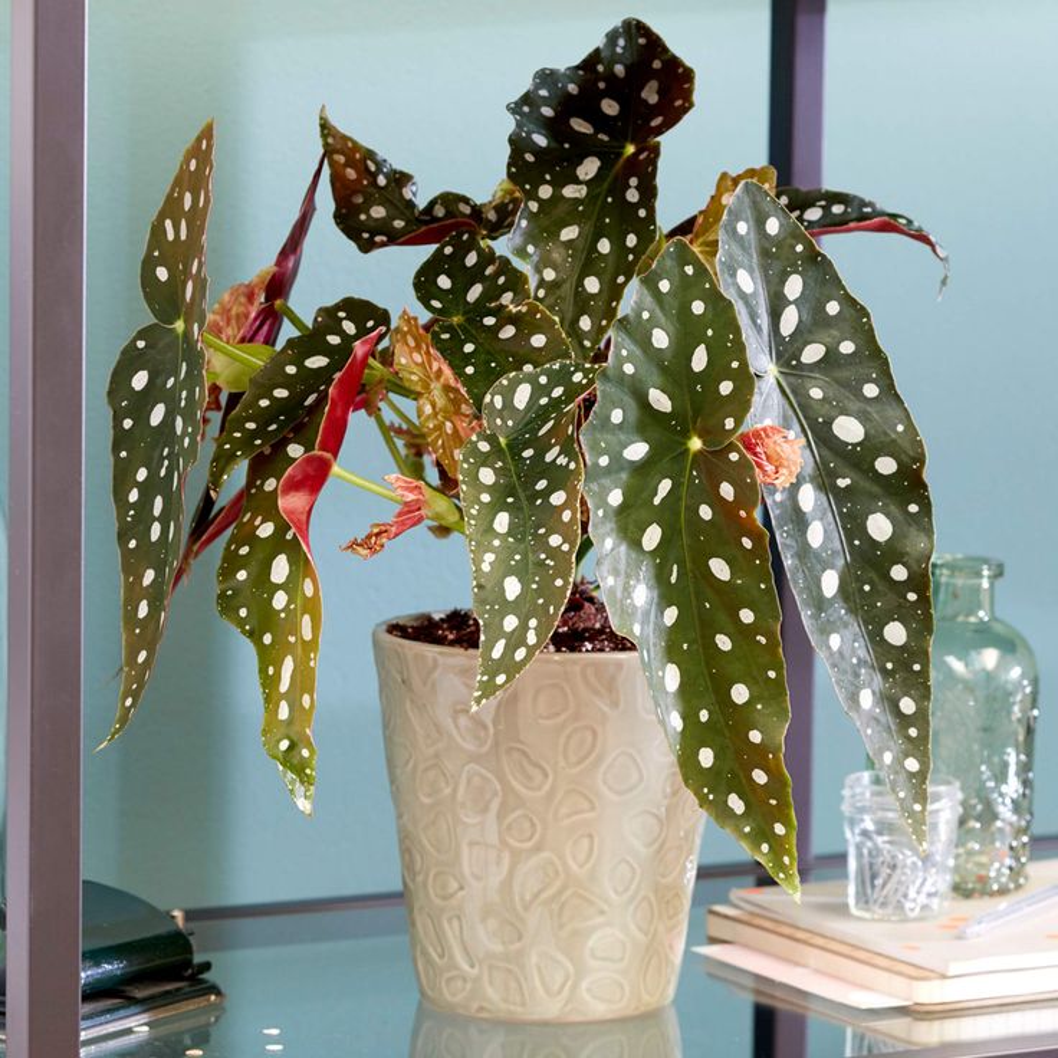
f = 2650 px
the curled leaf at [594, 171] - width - 6.1 cm
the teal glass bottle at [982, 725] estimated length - 16.3 cm
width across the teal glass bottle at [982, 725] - 4.9 cm
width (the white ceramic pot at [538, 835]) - 11.9 cm
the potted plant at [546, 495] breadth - 36.0 cm
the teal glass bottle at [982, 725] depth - 127.3 cm
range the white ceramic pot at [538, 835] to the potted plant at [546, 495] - 15.8 cm
